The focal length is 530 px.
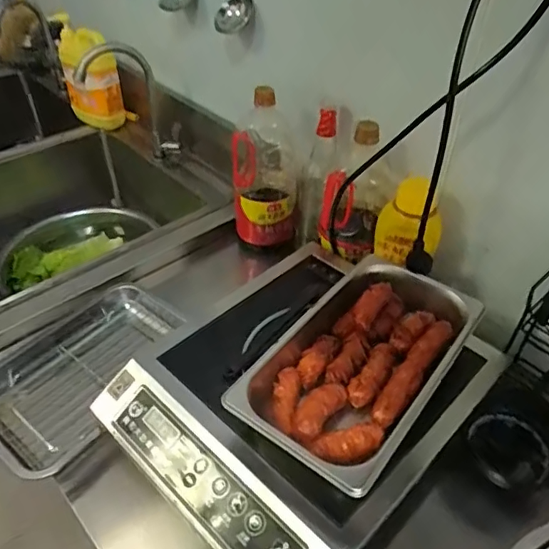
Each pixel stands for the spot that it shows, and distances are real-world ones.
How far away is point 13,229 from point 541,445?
1239 mm

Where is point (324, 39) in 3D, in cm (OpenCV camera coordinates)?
(9.8, -46.3, 103.6)

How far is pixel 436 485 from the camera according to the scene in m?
0.713

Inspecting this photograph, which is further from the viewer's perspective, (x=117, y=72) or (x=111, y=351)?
(x=117, y=72)

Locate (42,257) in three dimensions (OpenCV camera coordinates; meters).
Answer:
(-0.560, -0.042, 1.268)

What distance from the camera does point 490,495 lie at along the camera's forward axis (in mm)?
705

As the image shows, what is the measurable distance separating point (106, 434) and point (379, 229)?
0.479m

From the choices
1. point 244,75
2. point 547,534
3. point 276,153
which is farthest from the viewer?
point 244,75

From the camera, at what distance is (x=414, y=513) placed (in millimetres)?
713

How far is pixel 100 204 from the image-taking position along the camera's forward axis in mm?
1489

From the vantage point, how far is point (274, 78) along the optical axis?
1.070 m

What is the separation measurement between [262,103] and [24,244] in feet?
2.630

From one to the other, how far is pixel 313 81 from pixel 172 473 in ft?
2.700

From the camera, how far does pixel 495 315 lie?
819 millimetres

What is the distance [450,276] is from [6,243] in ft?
3.633

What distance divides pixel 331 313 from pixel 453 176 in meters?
0.269

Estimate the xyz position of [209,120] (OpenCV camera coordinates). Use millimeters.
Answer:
(-148, -354, 1206)

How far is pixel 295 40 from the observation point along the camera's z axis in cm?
101.2

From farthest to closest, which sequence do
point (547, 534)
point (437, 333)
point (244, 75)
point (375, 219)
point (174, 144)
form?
point (174, 144), point (244, 75), point (375, 219), point (437, 333), point (547, 534)

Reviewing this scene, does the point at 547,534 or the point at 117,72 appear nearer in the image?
the point at 547,534

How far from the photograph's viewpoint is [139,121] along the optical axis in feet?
4.604

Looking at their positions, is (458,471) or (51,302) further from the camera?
(51,302)

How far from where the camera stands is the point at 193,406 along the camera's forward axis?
62.3cm
